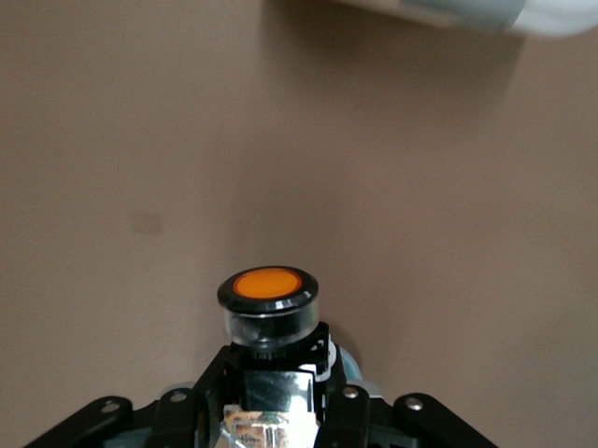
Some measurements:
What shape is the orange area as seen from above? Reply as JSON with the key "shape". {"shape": "circle"}
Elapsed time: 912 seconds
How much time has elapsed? 912 seconds
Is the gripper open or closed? The gripper looks mostly closed, with its fingers brought in around an object.
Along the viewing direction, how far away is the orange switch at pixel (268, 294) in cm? 13.2
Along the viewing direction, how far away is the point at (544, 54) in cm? 36.4
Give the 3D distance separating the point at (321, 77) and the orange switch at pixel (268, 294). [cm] 26.6
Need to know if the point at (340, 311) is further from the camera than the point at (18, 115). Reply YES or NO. YES
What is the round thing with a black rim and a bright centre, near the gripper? A round cap or button
